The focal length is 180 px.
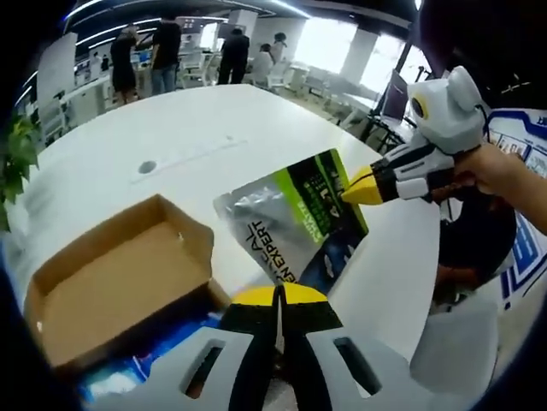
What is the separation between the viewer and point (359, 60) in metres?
3.13

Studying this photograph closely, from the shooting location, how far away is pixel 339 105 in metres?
2.12

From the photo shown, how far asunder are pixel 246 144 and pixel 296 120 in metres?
0.29

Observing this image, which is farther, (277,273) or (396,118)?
(396,118)

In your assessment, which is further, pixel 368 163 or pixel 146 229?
pixel 368 163

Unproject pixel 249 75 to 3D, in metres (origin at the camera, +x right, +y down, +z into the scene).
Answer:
(-0.539, -2.201, 2.510)

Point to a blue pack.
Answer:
[128,381]

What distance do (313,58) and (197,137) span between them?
202.85 inches

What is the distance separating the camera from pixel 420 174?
128 mm

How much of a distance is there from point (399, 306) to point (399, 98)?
87.5cm

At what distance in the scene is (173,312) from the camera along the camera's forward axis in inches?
4.19

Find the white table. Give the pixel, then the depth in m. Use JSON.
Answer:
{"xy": [171, 128], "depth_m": 0.404}

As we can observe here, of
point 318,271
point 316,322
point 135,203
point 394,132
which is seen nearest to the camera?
point 316,322

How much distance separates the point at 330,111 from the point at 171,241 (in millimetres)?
2619

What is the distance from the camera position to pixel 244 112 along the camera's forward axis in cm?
56.0

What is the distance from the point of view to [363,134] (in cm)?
79.6

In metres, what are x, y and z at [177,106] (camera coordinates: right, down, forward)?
(-0.379, -0.357, 0.515)

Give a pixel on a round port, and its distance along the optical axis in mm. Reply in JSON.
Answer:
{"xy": [148, 167], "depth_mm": 293}

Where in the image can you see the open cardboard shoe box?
(120, 282)

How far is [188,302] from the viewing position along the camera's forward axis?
0.378 feet

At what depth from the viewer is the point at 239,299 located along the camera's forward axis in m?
0.08
